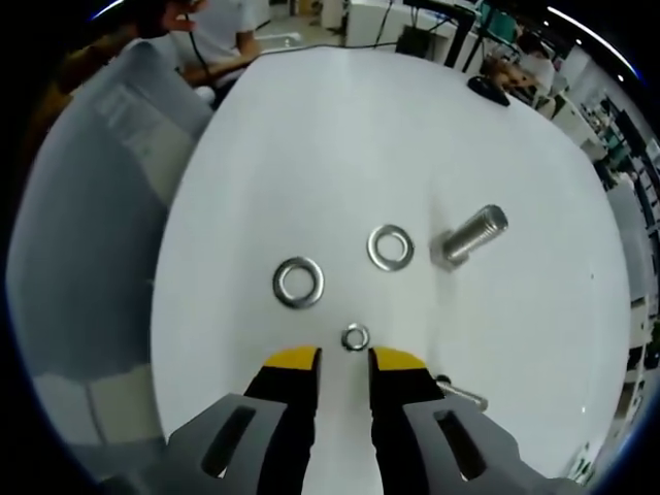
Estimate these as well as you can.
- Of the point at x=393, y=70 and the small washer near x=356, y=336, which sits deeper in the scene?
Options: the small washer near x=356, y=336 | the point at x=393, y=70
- the point at x=393, y=70
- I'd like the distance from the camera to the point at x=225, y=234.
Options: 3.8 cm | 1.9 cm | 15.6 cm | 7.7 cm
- 15.6 cm
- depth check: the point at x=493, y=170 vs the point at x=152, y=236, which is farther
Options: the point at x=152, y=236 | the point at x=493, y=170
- the point at x=493, y=170
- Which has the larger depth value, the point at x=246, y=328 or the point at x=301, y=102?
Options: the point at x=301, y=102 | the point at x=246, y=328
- the point at x=301, y=102
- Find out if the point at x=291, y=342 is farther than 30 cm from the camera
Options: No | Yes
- No
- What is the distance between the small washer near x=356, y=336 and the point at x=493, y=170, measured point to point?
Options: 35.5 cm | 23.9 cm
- 23.9 cm
